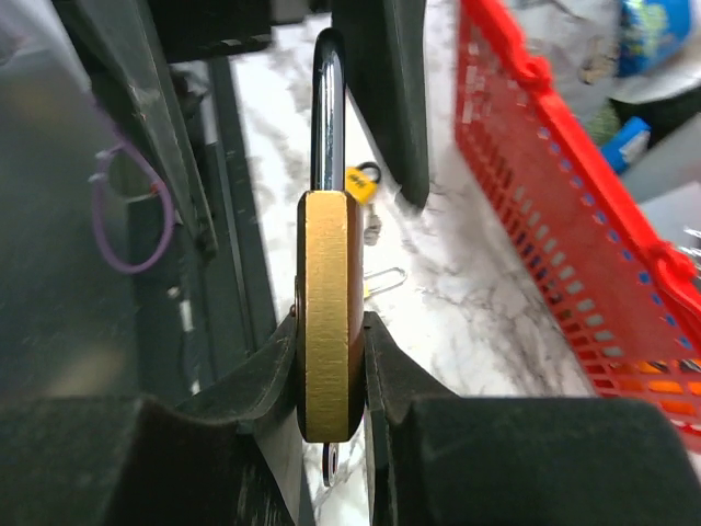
camera-to-pixel (x=596, y=159) distance (centimetres): 27
proximity winner pixel (x=192, y=24) vs pixel (x=89, y=379): pixel (x=192, y=24)
pixel (x=60, y=471) depth value (centimetres): 3
pixel (x=9, y=236) depth (centimetres): 54
pixel (x=157, y=239) / pixel (x=437, y=152) distance (centimetres): 37
